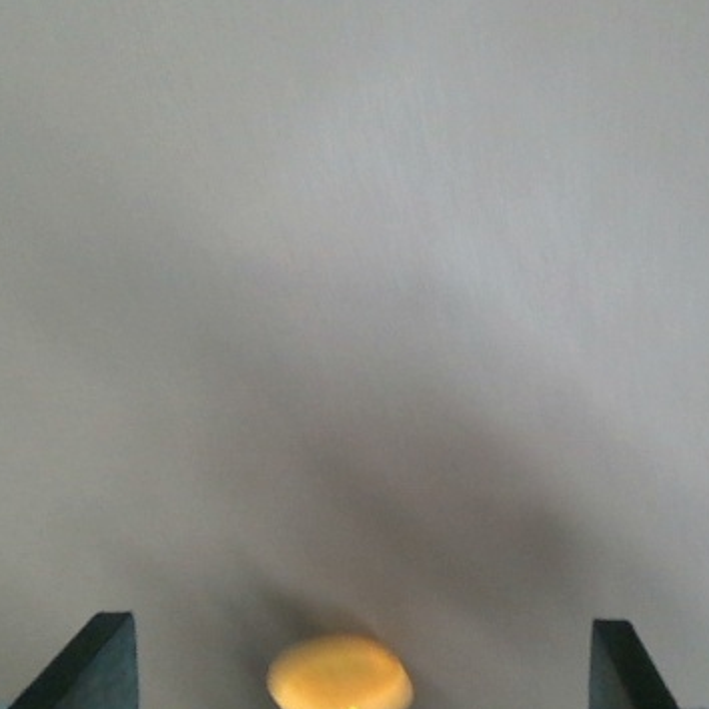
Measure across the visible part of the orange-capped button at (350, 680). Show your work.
Physical span ~ 3.9 cm
Endpoints: (272, 697), (403, 669)
Span in pixels = sqrt((403 - 272)**2 + (697 - 669)**2) = 134 px
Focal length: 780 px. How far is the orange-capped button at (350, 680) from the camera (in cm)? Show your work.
Depth = focal length * physical span / span in pixels = 780 * 3.9 / 134 = 22.7 cm
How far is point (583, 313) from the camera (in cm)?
23.3
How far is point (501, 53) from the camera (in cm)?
23.1
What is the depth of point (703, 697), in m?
0.234
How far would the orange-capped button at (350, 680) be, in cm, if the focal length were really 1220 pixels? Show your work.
Depth = focal length * physical span / span in pixels = 1220 * 3.9 / 134 = 35.5 cm
